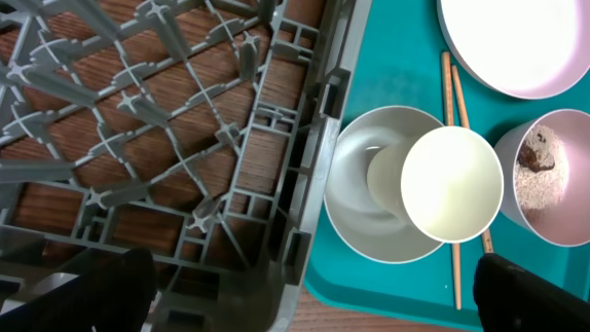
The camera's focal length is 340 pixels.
Query: I want a half-size crop that excludes the bowl at column 522, row 24. Which half do I discard, right or left?
Result: Right
Query: After mirroring the image left-to-right, is the bowl at column 522, row 24 on the right or left side?
Result: Left
